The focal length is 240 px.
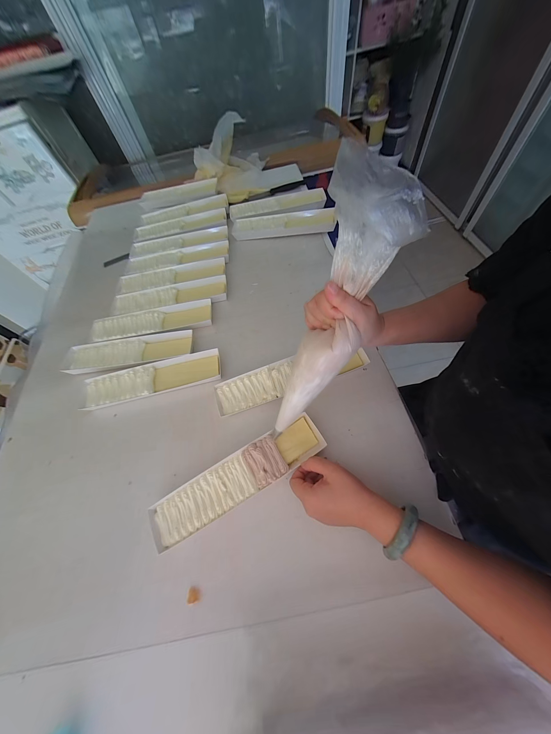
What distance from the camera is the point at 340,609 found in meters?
0.313

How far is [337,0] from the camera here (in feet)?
3.734

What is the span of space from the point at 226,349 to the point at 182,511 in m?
0.316

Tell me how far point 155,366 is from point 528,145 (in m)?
2.403

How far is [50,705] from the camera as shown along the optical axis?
39.6cm

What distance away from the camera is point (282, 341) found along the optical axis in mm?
547

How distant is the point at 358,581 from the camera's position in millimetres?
335

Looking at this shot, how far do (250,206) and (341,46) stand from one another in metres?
1.470

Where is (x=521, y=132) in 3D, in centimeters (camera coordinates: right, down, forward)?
(148.6, -141.8, 145.5)

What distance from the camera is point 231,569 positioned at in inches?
14.28

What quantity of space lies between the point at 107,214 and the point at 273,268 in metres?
0.683

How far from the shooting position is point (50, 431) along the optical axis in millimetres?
499

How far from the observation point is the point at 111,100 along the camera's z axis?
1113 millimetres

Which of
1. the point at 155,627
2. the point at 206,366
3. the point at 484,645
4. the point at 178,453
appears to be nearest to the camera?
the point at 484,645

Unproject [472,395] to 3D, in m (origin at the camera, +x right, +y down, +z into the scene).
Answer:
(0.206, 0.029, 0.251)

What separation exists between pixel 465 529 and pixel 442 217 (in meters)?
2.640

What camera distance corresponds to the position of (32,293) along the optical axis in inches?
57.08

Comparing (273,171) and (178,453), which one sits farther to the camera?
(273,171)

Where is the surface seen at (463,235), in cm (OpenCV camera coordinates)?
(160.9, -112.5, 206.2)

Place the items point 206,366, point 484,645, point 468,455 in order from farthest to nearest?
1. point 206,366
2. point 484,645
3. point 468,455

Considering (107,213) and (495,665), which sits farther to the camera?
(107,213)

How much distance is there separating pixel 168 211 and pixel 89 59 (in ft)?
2.854

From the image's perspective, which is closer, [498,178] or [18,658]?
[18,658]
